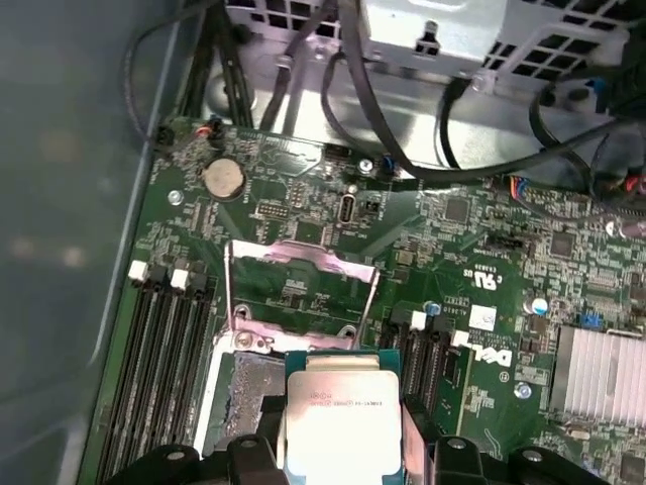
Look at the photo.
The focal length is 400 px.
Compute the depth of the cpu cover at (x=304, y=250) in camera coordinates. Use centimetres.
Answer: 21 centimeters
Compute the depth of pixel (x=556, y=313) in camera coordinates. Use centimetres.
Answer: 21 centimeters
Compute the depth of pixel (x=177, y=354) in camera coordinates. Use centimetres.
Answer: 20 centimeters
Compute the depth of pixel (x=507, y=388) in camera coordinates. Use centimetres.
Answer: 20 centimeters
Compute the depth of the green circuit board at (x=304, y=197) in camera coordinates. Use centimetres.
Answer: 21 centimeters
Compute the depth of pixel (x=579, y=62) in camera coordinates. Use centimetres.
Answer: 20 centimeters
